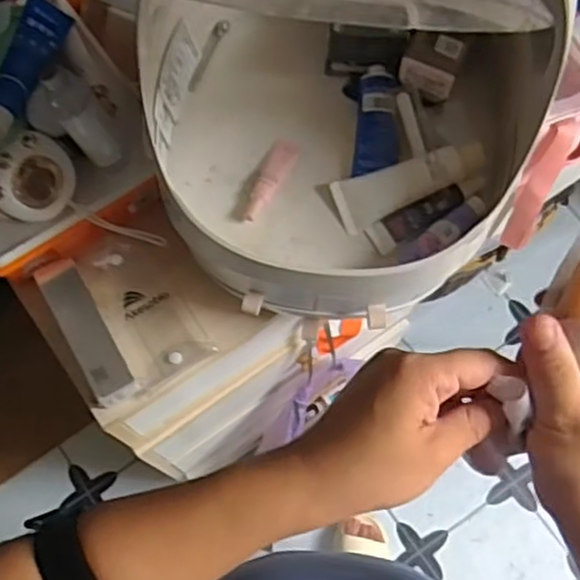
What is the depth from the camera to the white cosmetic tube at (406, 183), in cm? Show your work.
Edges: (336, 211), (484, 163)
Physical size across the view ≈ 12.8 cm
Size in the image = √((484 − 336)² + (211 − 163)²) = 156 px
Focal length ≈ 710 px
Distance = focal length × physical size ÷ size in the image = 710 × 12.8 ÷ 156 = 58.3 cm
